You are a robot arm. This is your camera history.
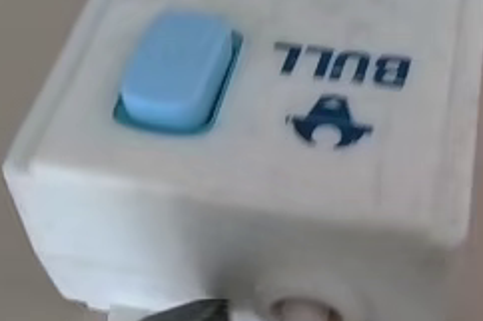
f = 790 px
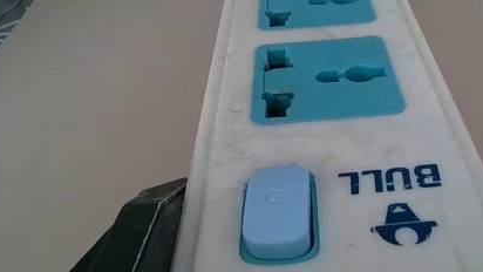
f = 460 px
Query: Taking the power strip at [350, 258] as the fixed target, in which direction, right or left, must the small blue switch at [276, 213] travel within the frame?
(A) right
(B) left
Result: A
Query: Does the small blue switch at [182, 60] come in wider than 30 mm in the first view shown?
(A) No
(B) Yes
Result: A
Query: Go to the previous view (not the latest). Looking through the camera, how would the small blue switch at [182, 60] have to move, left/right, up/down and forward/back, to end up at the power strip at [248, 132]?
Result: Right by 9 mm; down by 10 mm; back by 1 mm.
